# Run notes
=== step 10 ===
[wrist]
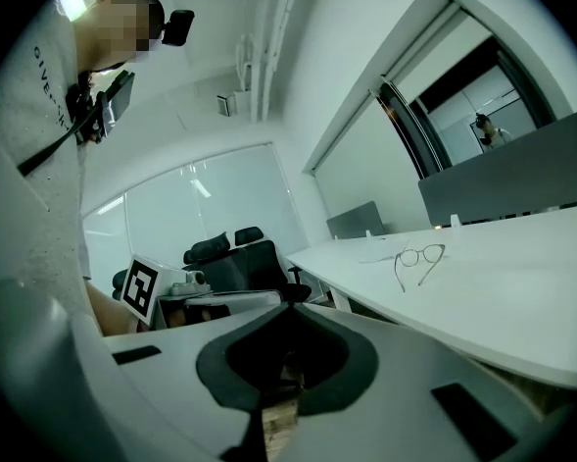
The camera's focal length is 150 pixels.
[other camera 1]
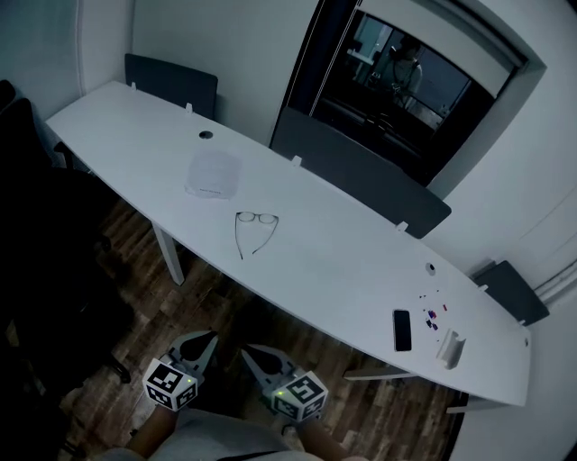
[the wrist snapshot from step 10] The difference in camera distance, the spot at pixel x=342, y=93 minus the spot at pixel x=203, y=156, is -3 ft.
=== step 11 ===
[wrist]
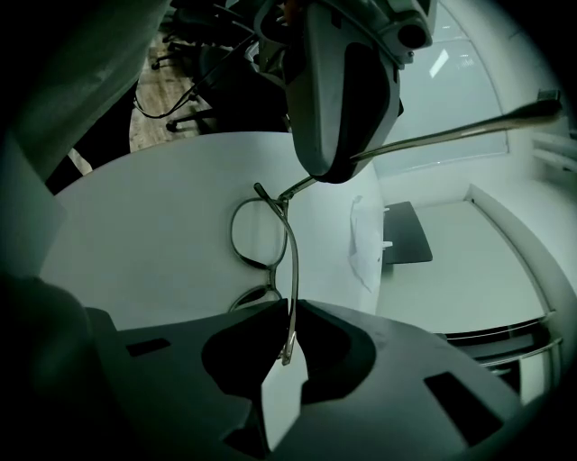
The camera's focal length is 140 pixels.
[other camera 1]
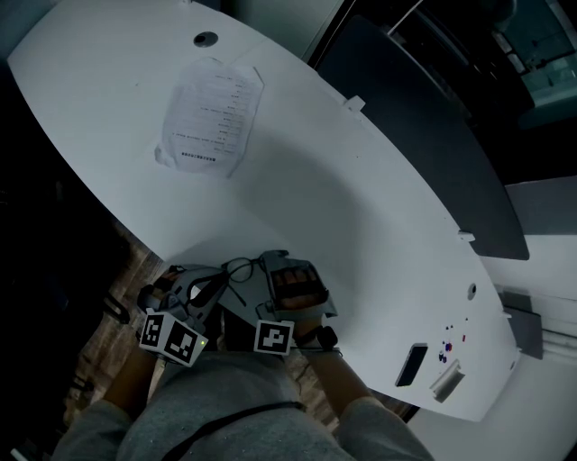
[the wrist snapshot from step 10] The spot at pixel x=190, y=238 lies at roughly 6 ft from the camera.
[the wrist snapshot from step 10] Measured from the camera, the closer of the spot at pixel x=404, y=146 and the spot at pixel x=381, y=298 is the spot at pixel x=381, y=298.
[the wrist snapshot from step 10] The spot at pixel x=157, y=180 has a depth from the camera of 5 ft.
